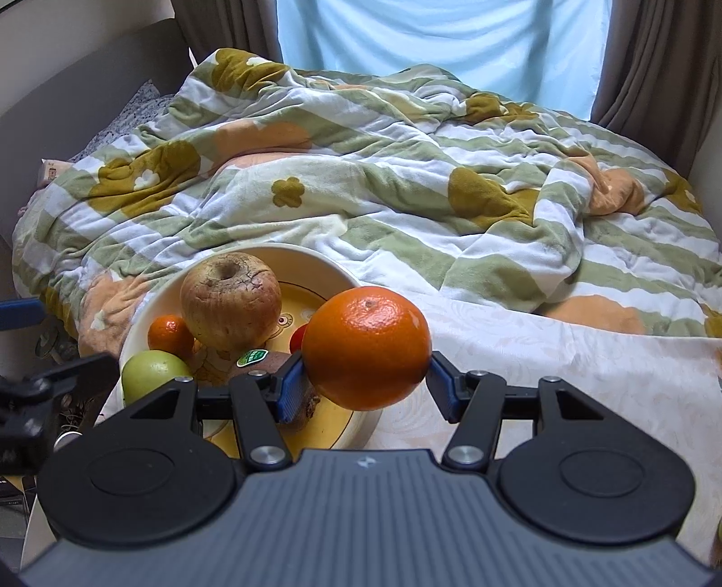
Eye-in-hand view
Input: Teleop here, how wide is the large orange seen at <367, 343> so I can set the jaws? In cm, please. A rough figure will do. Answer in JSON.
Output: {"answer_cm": 5}
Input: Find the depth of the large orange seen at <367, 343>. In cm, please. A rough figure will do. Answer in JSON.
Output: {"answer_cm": 12}
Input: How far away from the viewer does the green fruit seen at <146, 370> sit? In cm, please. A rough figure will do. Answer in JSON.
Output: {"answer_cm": 17}
